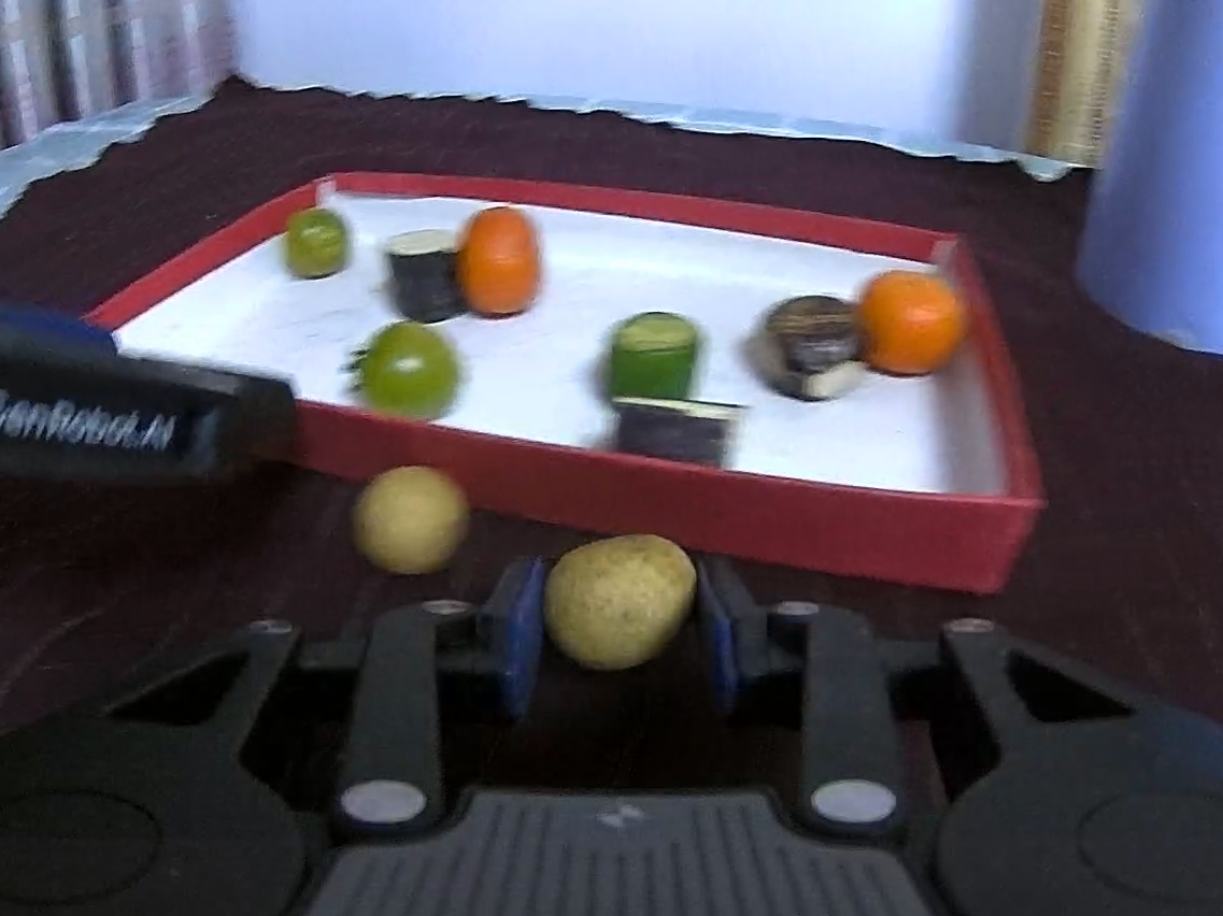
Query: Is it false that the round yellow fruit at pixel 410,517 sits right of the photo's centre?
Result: yes
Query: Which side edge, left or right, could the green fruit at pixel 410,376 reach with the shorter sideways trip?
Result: left
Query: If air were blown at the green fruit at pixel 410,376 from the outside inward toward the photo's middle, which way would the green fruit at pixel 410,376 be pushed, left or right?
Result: right
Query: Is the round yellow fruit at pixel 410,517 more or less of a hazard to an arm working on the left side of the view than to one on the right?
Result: more
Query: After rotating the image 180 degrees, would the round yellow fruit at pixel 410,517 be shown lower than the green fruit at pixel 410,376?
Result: no
